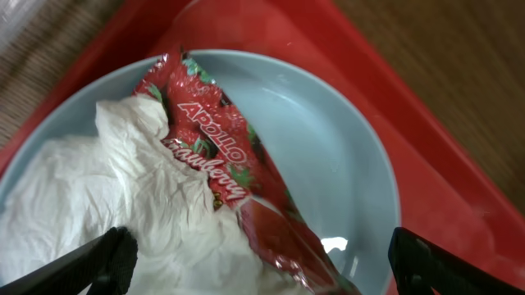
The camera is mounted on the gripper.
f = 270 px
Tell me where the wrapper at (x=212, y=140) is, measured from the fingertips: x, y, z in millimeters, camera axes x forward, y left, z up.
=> (11, 19, 37)
